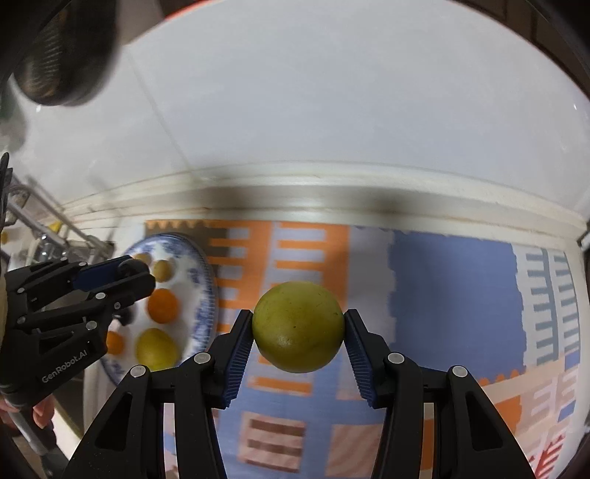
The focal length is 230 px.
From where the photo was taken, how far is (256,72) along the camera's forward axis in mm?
139

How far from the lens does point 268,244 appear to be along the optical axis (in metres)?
0.253

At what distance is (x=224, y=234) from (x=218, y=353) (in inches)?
7.97

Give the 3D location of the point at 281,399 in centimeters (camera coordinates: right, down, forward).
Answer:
(-1.6, 13.5, 17.8)

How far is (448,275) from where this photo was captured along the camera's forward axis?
0.209m

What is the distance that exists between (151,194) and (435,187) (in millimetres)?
376

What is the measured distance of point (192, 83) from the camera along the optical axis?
0.144m

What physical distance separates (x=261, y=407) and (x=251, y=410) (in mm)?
11

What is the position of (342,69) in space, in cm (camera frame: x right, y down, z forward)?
(3.4, -14.2, 13.0)

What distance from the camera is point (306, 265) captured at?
0.779 ft

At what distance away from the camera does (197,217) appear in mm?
287

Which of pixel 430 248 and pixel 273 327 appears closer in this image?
pixel 273 327

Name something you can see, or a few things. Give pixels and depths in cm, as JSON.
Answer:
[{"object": "round yellow-green fruit", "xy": [299, 326], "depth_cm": 9.6}]

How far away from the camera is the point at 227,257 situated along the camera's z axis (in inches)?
10.02

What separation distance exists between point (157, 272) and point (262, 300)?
0.196m

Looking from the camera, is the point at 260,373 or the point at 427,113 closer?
the point at 427,113

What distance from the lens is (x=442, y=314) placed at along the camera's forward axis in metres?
0.192

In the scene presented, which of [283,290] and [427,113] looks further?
[427,113]
